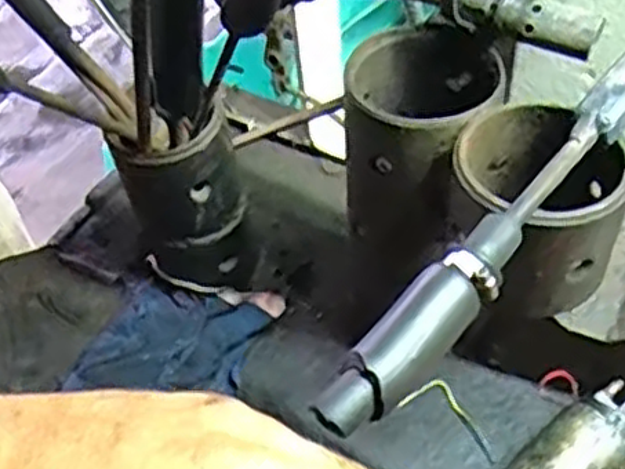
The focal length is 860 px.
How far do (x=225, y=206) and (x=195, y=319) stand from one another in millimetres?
101

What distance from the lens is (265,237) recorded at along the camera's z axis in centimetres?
70.6

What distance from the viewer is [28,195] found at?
2068 mm

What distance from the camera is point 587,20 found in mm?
462

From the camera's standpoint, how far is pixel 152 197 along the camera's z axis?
2.053 ft

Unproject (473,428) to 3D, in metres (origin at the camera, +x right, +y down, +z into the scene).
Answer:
(0.111, 0.134, 0.590)

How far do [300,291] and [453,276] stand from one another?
0.307m

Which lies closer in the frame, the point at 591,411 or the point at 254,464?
the point at 254,464

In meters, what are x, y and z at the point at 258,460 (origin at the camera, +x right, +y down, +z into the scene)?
(-0.012, 0.050, 0.189)

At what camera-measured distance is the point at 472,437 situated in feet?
1.916

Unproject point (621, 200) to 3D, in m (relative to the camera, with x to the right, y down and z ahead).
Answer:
(0.148, -0.016, 0.417)

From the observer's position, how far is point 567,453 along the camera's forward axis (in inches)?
20.51

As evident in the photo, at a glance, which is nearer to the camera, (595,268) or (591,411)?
(595,268)

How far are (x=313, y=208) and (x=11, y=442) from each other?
0.595 metres

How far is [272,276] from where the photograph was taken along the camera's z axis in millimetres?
682

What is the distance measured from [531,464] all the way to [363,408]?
21.9 centimetres

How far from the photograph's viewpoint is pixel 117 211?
75.4 cm

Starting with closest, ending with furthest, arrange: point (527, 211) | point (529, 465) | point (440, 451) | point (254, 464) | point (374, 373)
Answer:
point (254, 464), point (374, 373), point (527, 211), point (529, 465), point (440, 451)

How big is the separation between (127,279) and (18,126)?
76.00 inches

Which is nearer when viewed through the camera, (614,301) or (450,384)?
(614,301)

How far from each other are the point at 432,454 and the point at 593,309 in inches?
5.65

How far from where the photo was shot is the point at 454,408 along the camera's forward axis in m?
0.599

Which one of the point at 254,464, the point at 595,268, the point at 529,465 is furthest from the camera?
the point at 529,465
